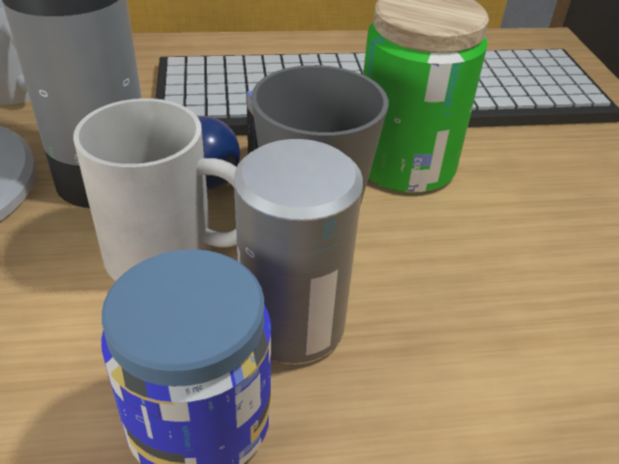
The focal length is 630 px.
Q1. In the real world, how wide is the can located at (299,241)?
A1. 2.5 inches.

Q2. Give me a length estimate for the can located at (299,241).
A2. 5.2 inches.

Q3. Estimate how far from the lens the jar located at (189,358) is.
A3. 10.4 inches.

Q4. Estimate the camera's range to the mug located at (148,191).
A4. 14.5 inches.

